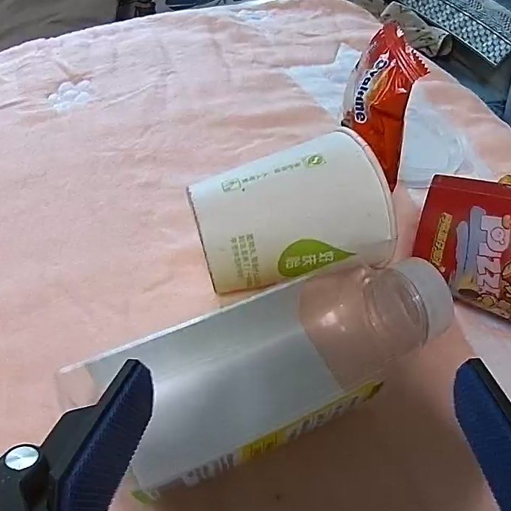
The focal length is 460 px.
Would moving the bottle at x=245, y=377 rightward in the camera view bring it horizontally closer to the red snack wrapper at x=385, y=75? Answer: Yes
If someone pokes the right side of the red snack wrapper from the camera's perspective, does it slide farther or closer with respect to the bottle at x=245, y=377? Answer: Closer
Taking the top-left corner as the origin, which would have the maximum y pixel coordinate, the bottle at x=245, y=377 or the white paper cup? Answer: The bottle
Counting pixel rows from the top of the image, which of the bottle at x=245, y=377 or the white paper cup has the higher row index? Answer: The bottle
